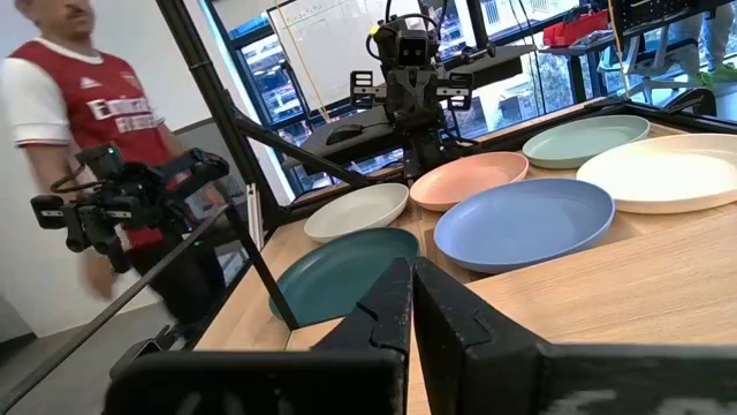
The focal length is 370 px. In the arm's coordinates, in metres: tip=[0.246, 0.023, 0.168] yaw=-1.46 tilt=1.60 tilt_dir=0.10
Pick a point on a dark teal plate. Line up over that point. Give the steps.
Dark teal plate: at (326, 281)
Spot straight below the gripper: below the image
Offset right in the image ≈ -0.139 m
Offset up in the image ≈ 0.344 m
Image right, in the arm's axes = (cos(yaw), sin(yaw)) = (cos(-1.46), sin(-1.46)) = (0.111, -0.994)
Image up, in the arm's axes = (-sin(yaw), cos(yaw)) = (0.994, 0.111)
Move = offset right × image right + offset up × image up = -0.139 × (0.111, -0.994) + 0.344 × (0.994, 0.111) = (0.327, 0.176) m
Target = tip + move = (0.246, 0.023) + (0.327, 0.176) = (0.573, 0.199) m
Length of the move = √(0.327² + 0.176²) = 0.371 m
Lined up before moving (within 0.02 m)? 0.371 ≥ 0.02, so no
